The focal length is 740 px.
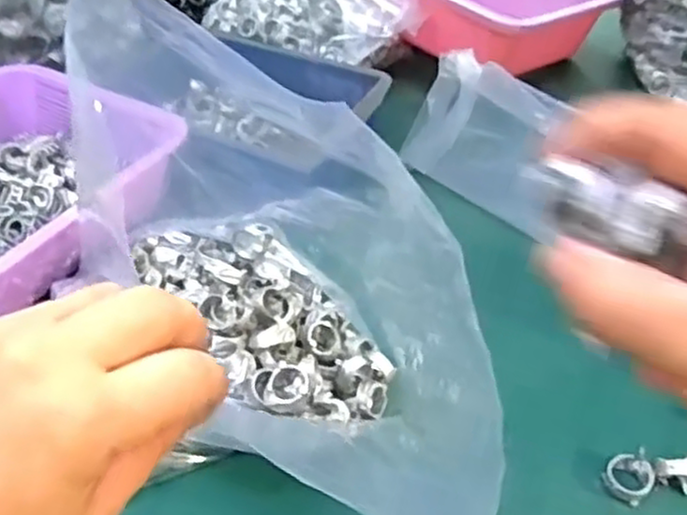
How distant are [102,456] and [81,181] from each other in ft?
1.437

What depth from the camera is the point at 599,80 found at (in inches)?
34.82

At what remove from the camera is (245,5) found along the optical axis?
0.768m

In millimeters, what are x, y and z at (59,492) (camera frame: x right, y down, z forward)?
(-78, 64, 200)

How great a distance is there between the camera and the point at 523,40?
0.777 metres

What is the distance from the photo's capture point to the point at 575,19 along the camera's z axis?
0.784m

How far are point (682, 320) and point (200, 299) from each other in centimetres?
33.4

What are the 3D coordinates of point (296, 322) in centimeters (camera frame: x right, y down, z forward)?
(-3.2, 4.4, 50.4)

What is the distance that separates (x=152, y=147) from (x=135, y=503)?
286mm

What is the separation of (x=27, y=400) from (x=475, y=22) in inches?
26.56

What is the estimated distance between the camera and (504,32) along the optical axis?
30.28 inches

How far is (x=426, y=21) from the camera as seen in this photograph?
793 mm

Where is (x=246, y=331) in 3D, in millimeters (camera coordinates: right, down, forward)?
(-62, 47, 468)

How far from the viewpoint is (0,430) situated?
19.5 centimetres

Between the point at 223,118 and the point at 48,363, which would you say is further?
the point at 223,118

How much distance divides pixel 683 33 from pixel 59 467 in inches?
30.66

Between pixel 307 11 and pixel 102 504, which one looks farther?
pixel 307 11

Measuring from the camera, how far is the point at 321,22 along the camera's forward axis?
77.4cm

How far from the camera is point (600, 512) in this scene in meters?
0.453

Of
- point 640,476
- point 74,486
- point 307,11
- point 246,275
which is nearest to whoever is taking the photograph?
point 74,486

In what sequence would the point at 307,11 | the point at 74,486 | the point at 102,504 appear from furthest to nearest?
the point at 307,11, the point at 102,504, the point at 74,486

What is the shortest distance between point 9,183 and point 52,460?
0.456 meters

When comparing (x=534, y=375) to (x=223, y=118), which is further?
(x=223, y=118)
